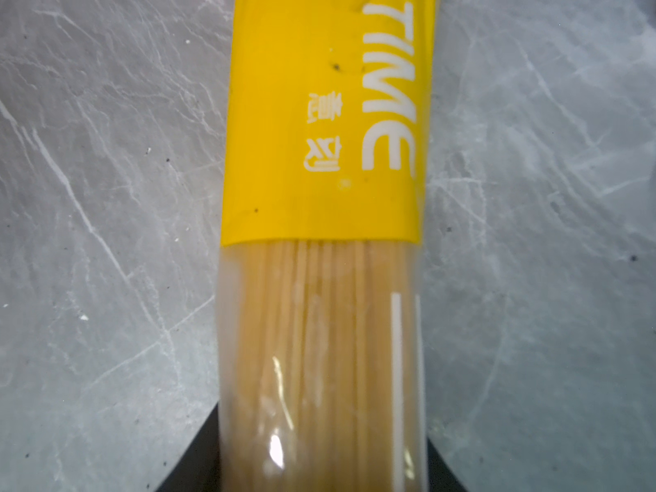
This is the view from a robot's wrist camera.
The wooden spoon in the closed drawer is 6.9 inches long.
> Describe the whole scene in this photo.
A clear and yellow plastic package of long, thin, pale strands that look like spaghetti is seen up close against a grey, marble-patterned surface. The yellow part carries white lettering and Chinese characters. Dark gripper parts show at the bottom edge, on both sides of the package.
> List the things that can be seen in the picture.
A yellow and clear package of long noodles, a grey marbled surface, and dark gripper parts at the bottom edge.
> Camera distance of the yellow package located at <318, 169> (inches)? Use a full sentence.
Seen from the camera, the yellow package located at <318, 169> lies at a depth of 2.9 in.
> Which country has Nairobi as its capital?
Kenya
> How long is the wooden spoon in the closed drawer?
The wooden spoon is 6.9 inches long.
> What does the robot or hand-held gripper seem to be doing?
It seems to be grasping or holding a package of dry noodles.
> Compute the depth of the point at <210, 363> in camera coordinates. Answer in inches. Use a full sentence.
From the lens, the point at <210, 363> is about 4.1 in away.
